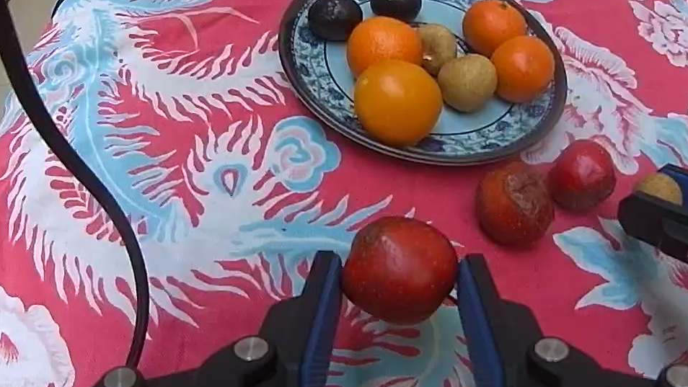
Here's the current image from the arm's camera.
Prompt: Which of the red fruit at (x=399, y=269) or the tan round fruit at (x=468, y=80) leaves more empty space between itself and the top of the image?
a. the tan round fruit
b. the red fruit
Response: b

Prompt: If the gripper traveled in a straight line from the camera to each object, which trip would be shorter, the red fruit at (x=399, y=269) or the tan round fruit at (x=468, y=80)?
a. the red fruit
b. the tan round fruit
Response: a

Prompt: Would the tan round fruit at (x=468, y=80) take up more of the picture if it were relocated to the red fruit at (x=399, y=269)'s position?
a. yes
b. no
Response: a

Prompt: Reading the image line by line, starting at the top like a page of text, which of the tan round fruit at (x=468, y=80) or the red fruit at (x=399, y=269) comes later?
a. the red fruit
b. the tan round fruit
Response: a

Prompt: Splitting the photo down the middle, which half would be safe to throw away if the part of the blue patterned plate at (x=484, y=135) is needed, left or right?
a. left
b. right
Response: a

